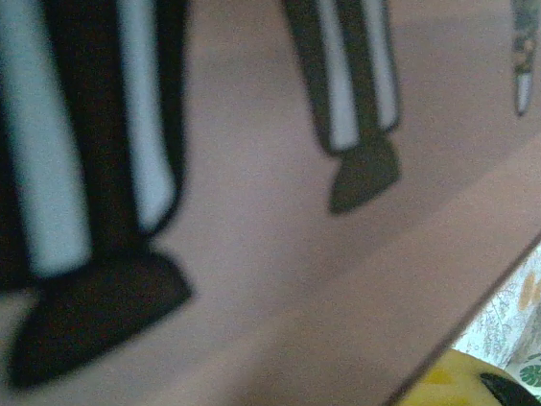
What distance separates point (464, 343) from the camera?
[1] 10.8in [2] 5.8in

1

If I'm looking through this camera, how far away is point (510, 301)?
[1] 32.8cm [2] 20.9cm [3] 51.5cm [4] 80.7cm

1

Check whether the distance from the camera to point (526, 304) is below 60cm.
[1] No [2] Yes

2

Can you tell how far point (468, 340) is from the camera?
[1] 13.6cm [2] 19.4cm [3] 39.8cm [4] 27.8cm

4

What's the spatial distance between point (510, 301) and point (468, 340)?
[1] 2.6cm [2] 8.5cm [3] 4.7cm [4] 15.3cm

2

